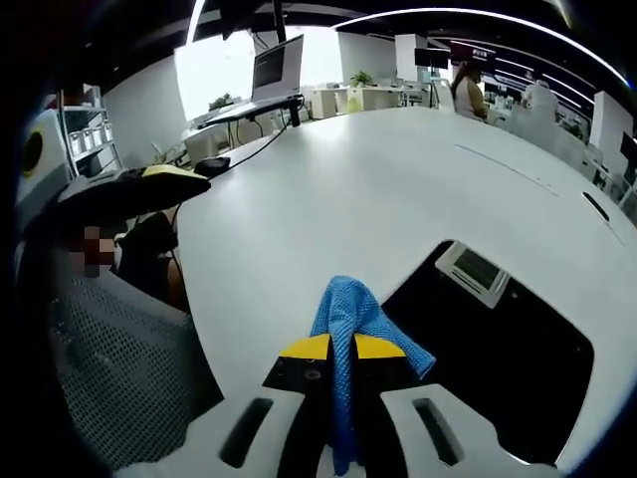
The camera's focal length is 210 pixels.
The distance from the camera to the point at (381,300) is 14.9 cm.
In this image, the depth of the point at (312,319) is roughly 14.6 cm.
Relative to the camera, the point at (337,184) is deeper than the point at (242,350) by 15.2 cm.
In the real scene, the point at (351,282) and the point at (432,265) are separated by 8.1 cm, point to point.
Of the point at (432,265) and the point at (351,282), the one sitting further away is the point at (432,265).
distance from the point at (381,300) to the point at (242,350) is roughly 11.1 cm
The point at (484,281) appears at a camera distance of 14.1 cm.
